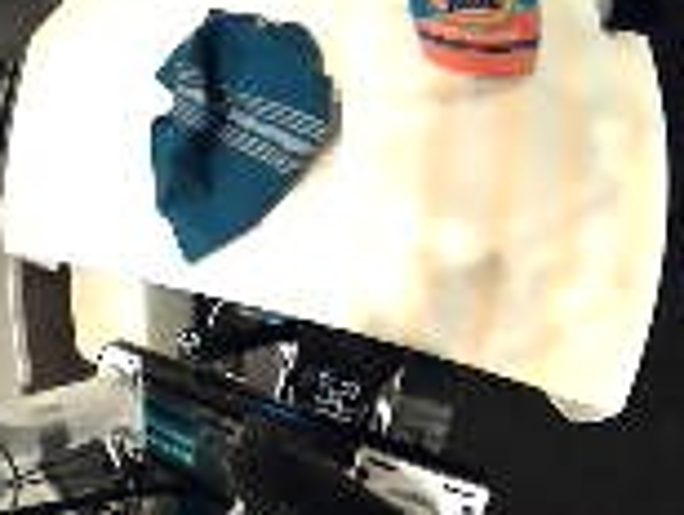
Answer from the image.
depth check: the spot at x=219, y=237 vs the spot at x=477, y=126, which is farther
The spot at x=219, y=237.
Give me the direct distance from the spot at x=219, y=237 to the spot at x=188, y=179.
0.084 m.
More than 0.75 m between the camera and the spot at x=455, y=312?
No.
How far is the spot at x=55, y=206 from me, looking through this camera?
0.684 m.
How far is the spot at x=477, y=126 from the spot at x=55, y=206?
0.911 m.
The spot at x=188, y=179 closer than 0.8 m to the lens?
Yes.
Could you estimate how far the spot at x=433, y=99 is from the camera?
0.365 m.
